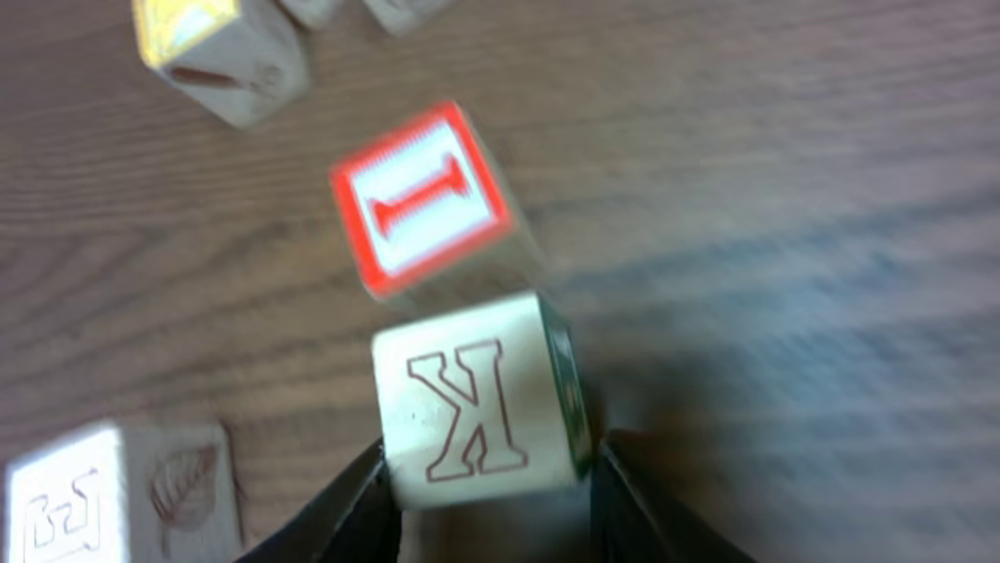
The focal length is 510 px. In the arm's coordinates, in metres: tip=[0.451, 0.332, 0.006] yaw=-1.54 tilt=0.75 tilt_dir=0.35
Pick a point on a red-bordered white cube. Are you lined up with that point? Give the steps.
Red-bordered white cube: at (428, 211)
Spot straight below the gripper: (494, 465)
Offset right in the image ≈ -0.007 m
Offset up in the image ≈ 0.044 m
Image right, in the arm's axes = (cos(yaw), sin(yaw)) = (cos(-1.54), sin(-1.54)) = (0.031, -1.000)
Image up, in the arm's axes = (-sin(yaw), cos(yaw)) = (1.000, 0.031)
Move = offset right × image right + offset up × image up = -0.007 × (0.031, -1.000) + 0.044 × (1.000, 0.031) = (0.044, 0.008) m
Target = tip + move = (0.451, 0.332) + (0.044, 0.008) = (0.495, 0.340) m
Length of the move = √(0.044² + 0.008²) = 0.045 m
Lined up (within 0.02 m)? 0.045 ≥ 0.02, so no
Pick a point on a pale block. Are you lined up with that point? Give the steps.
Pale block: at (221, 46)
Spot straight below the gripper: (494, 465)
Offset right in the image ≈ -0.071 m
Offset up in the image ≈ 0.101 m
Image right, in the arm's axes = (cos(yaw), sin(yaw)) = (cos(-1.54), sin(-1.54)) = (0.031, -1.000)
Image up, in the arm's axes = (-sin(yaw), cos(yaw)) = (1.000, 0.031)
Move = offset right × image right + offset up × image up = -0.071 × (0.031, -1.000) + 0.101 × (1.000, 0.031) = (0.099, 0.074) m
Target = tip + move = (0.451, 0.332) + (0.099, 0.074) = (0.550, 0.406) m
Length of the move = √(0.099² + 0.074²) = 0.124 m
Lined up (within 0.02 m)? 0.124 ≥ 0.02, so no
